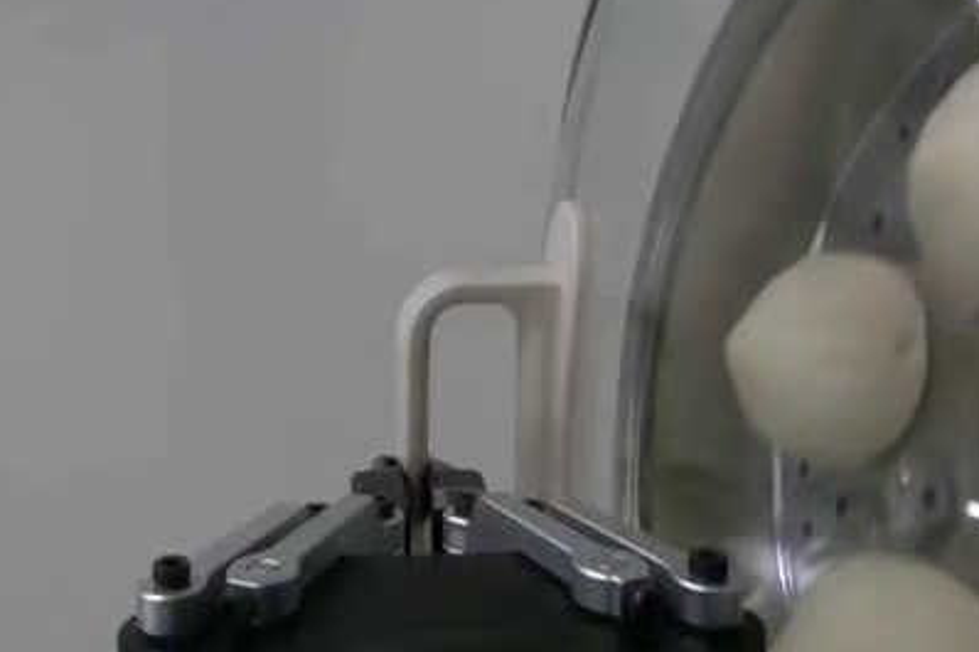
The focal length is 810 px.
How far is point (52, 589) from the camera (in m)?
0.585
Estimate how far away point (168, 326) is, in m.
0.558
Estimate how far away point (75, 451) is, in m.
0.572
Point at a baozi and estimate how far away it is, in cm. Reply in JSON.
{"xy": [830, 355], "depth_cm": 26.9}
